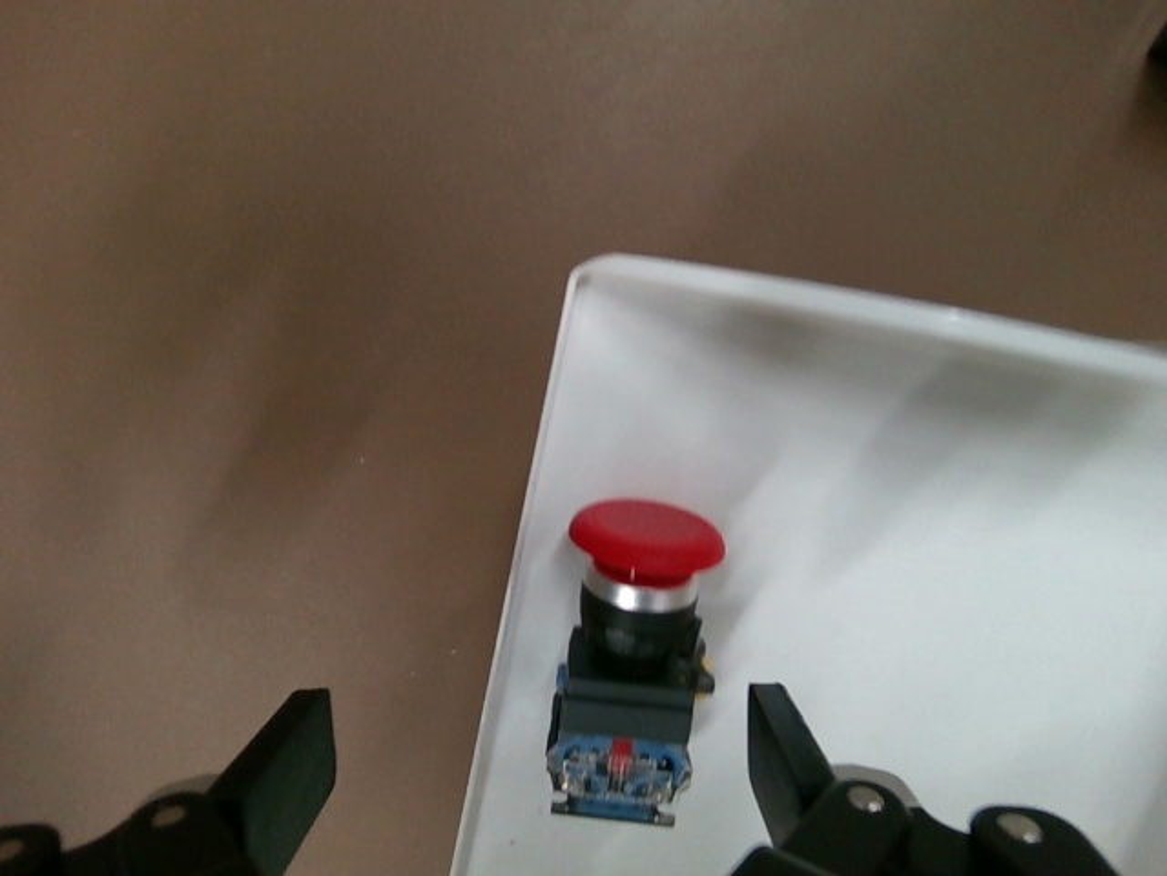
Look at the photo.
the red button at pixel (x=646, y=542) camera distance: 175 millimeters.
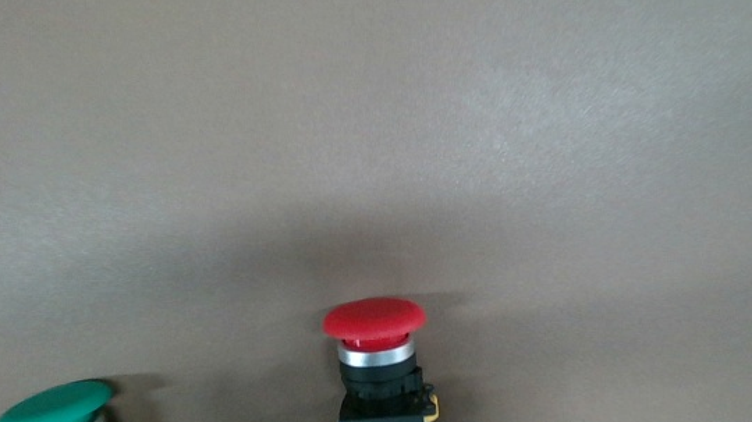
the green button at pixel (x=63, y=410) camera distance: 203 millimeters.
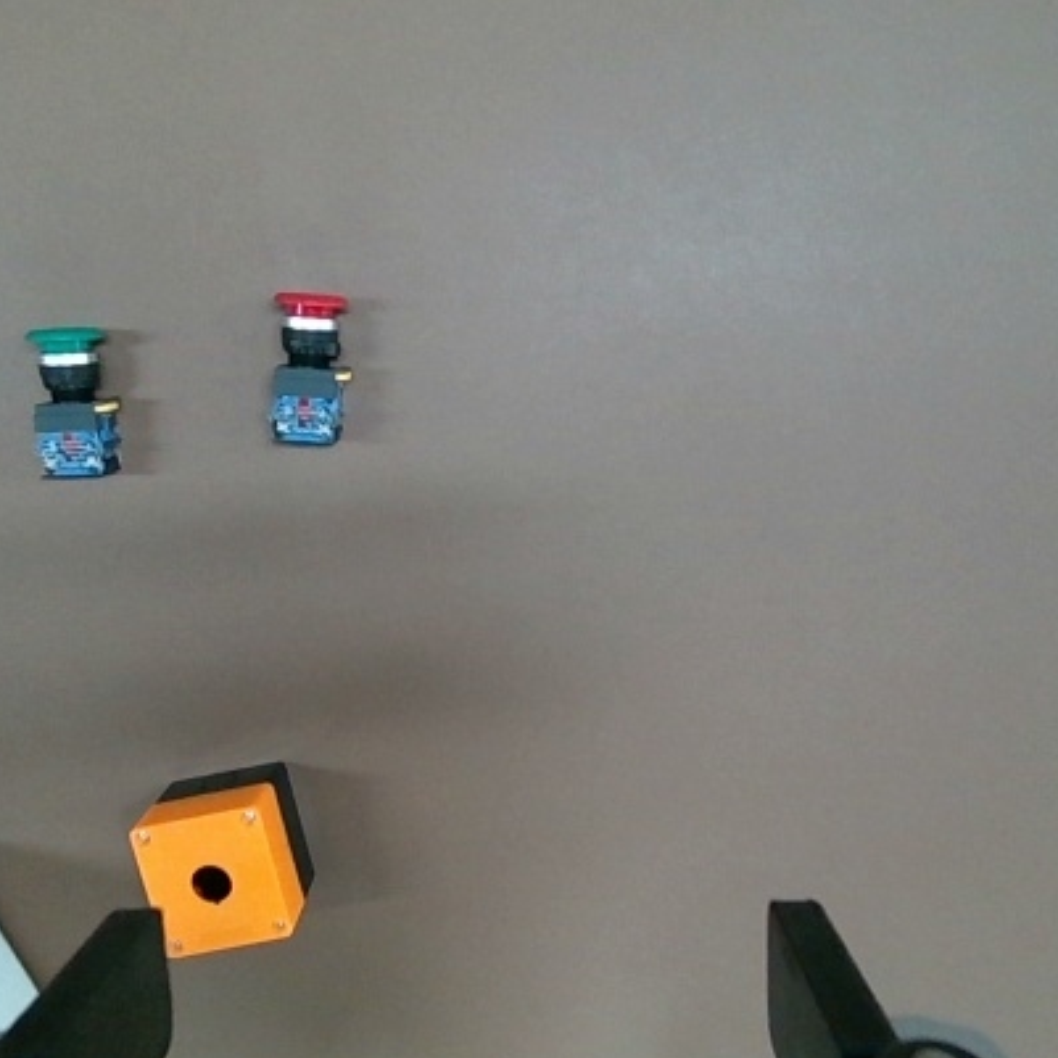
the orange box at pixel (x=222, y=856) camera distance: 541 millimeters.
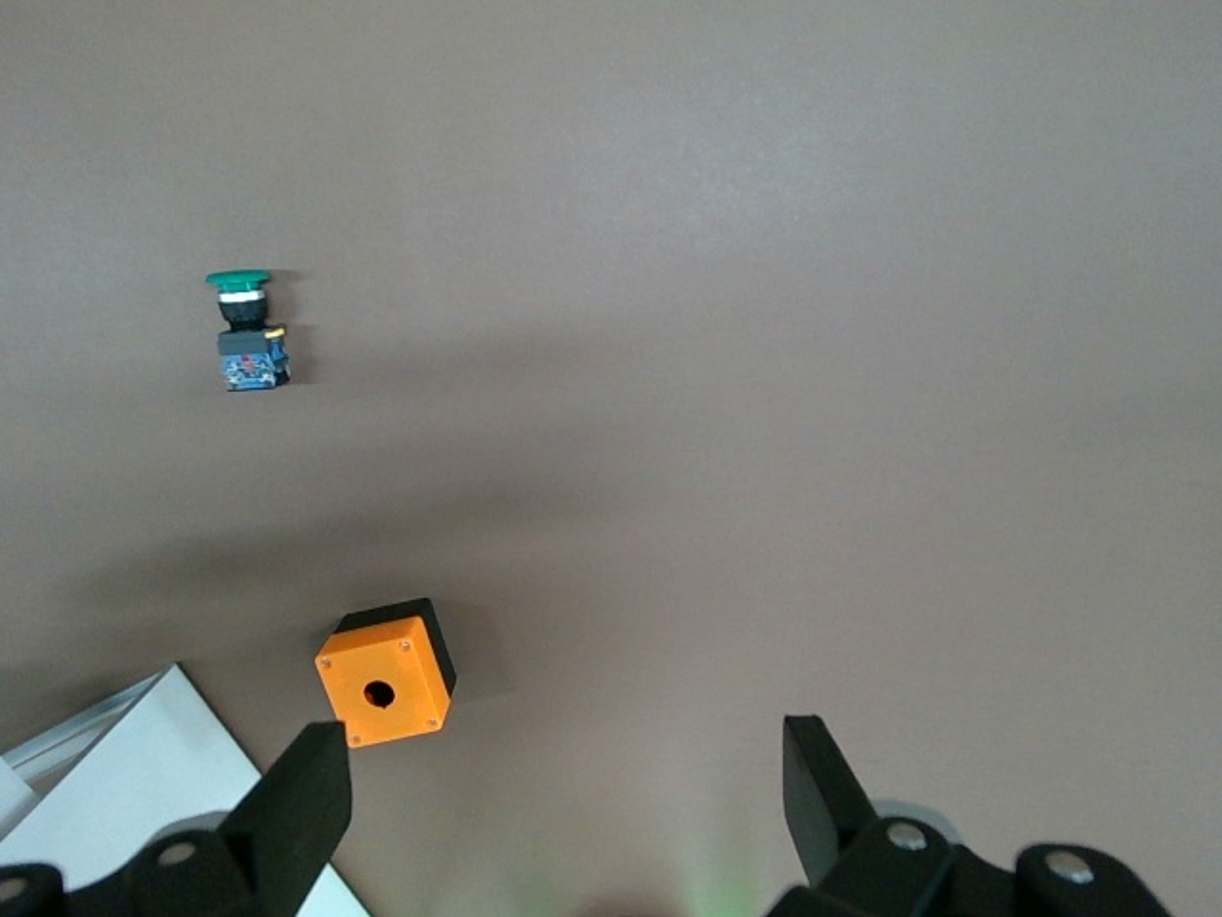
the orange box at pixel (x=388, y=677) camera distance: 519 millimeters.
